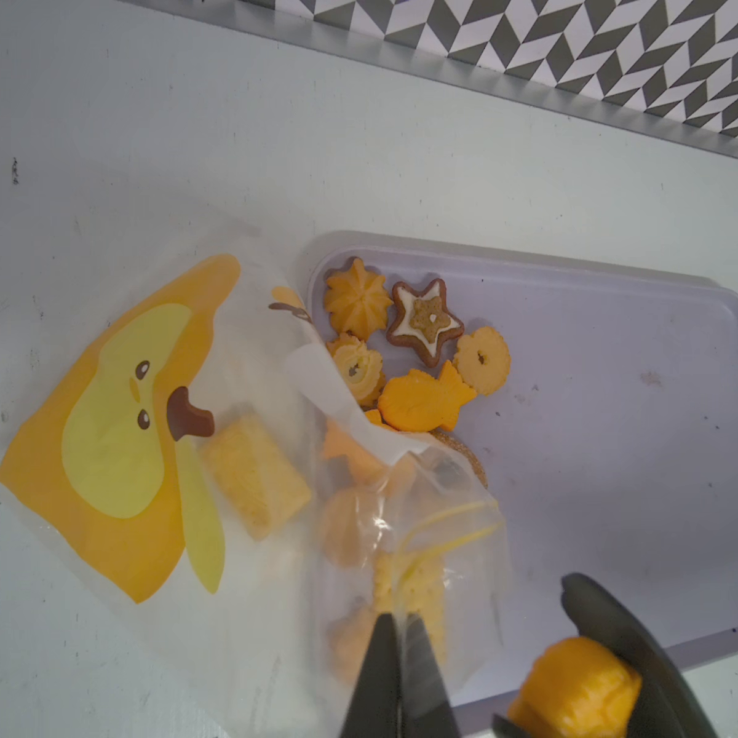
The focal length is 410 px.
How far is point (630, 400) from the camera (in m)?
0.327
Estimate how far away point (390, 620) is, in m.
0.089
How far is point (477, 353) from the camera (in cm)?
27.6
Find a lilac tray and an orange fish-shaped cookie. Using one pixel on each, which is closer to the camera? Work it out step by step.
Lilac tray: pixel (618, 439), depth ≈ 31.8 cm
Orange fish-shaped cookie: pixel (421, 401), depth ≈ 25.1 cm
Comparison: 25.1 < 31.8
Answer: orange fish-shaped cookie
